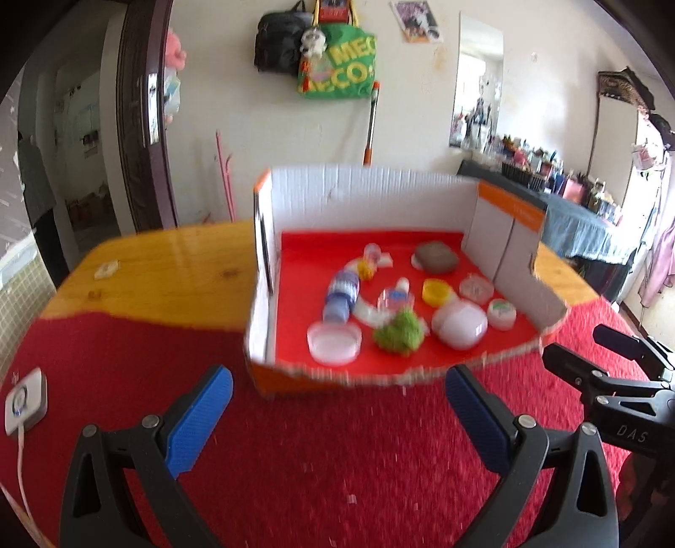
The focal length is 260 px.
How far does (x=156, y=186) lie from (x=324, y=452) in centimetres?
90.7

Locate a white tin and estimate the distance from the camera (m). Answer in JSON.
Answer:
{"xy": [501, 313], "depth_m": 0.220}

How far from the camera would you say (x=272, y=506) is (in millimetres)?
111

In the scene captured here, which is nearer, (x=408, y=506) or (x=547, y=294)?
(x=408, y=506)

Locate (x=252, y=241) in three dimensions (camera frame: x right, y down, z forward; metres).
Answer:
(-0.128, -0.075, 0.366)

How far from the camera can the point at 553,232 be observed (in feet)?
2.35

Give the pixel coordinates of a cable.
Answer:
(21,455)

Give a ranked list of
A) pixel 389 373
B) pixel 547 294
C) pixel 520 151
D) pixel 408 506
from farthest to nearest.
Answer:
pixel 520 151 > pixel 547 294 > pixel 389 373 > pixel 408 506

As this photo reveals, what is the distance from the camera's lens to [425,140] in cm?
112.5

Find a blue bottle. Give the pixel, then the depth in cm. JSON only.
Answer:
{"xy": [341, 294], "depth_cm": 22.5}

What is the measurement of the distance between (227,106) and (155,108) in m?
0.55

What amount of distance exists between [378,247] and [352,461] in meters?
0.26

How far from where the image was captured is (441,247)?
1.031 feet

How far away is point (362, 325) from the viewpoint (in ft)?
0.75

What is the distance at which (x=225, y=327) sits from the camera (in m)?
0.23

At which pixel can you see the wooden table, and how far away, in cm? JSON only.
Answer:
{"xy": [169, 269], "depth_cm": 30.5}

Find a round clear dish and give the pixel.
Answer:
[334, 341]

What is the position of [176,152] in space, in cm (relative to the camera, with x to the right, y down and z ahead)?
(-86.1, -74.6, 103.6)

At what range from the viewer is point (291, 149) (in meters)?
1.13

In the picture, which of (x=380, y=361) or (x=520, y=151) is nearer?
(x=380, y=361)

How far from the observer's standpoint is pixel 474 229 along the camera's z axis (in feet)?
1.08

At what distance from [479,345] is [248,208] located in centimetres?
135.3

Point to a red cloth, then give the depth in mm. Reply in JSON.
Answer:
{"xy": [321, 455], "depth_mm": 140}
